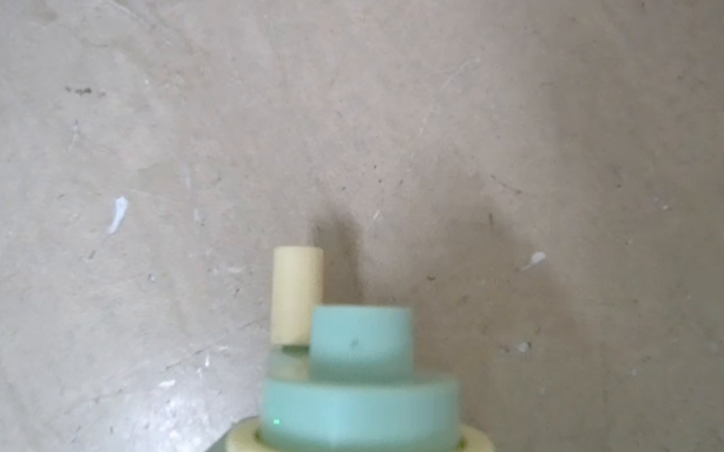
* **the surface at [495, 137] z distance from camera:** 13.9 cm.
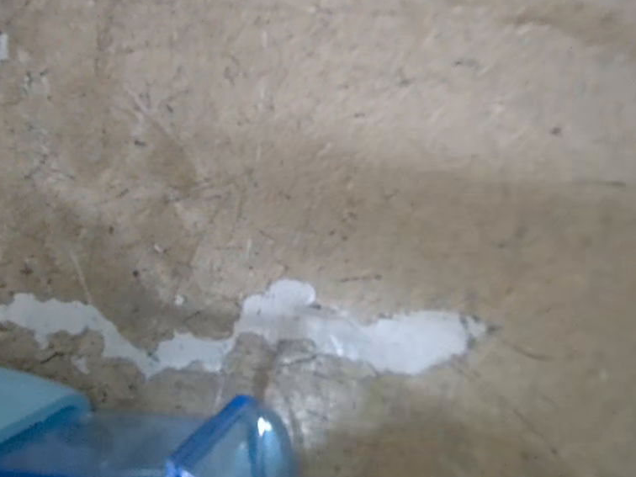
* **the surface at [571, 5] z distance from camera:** 8.2 cm.
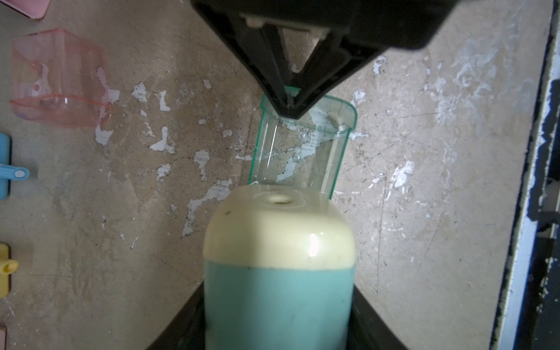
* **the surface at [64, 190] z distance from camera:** 17.4 cm.
